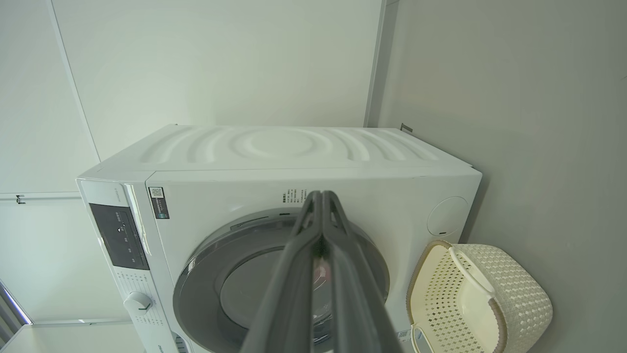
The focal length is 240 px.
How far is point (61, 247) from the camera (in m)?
1.036
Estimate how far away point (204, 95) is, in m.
0.895
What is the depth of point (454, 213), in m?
0.537
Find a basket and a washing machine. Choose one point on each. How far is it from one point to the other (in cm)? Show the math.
Basket: at (480, 308), depth: about 53.1 cm
Washing machine: at (194, 196), depth: about 43.5 cm
Gap in the image plane: about 64.9 cm
Depth gap = 53.1 - 43.5 = 9.6 cm
Straight-line distance = sqrt(gap in the image plane^2 + depth gap^2) = sqrt(64.9^2 + 9.6^2) = 65.6 cm
